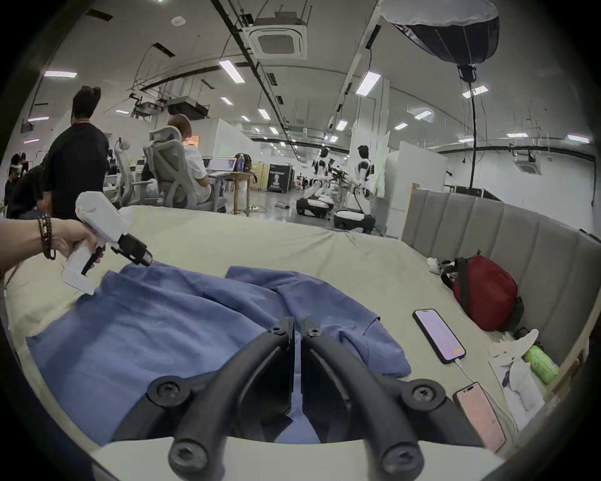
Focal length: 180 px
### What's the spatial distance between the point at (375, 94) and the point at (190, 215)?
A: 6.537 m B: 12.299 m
A

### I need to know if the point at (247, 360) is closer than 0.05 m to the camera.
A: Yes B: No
B

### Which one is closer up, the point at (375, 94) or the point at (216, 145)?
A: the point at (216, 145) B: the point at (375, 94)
B

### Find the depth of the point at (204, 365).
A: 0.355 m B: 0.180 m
B

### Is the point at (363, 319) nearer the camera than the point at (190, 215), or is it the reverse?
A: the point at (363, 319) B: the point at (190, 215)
A

